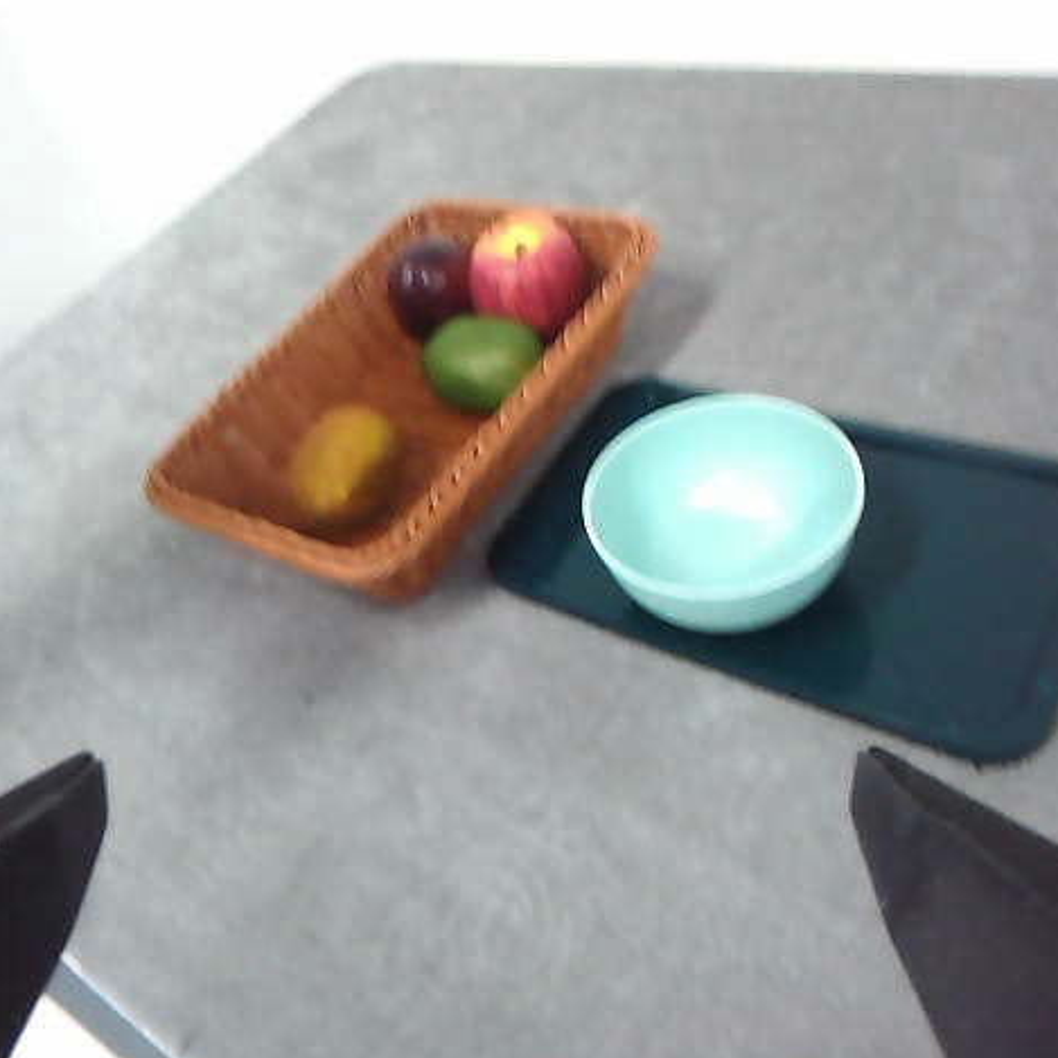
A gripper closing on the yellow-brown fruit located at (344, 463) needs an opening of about 2.5 inches.
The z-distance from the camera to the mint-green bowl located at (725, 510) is 19.6 inches.
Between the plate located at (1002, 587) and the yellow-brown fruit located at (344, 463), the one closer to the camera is the plate.
